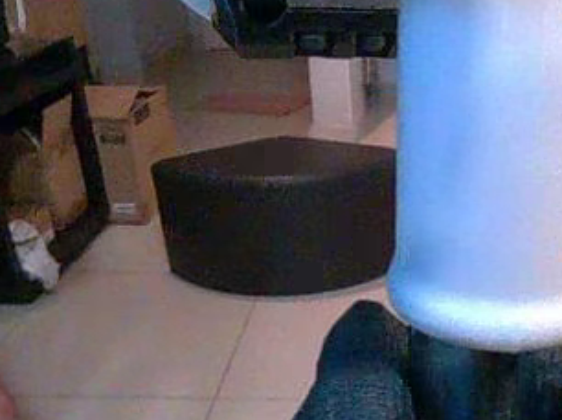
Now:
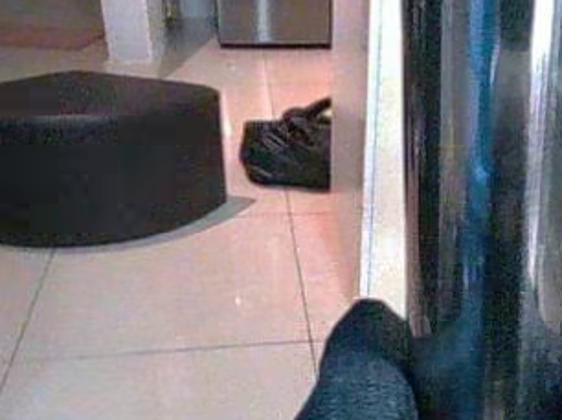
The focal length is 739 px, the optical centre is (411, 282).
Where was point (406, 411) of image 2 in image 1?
on the gripper
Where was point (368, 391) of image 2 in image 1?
on the gripper
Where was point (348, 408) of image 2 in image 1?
on the gripper
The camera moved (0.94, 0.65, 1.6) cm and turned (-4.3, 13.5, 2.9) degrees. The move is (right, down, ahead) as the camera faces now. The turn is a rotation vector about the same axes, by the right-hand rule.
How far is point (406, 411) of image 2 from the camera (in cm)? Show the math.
Match in image 1: it moves with the camera, so can't triangulate
Estimated depth ≈ 7.6 cm
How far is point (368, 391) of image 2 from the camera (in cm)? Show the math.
Match in image 1: it moves with the camera, so can't triangulate
Estimated depth ≈ 7.7 cm
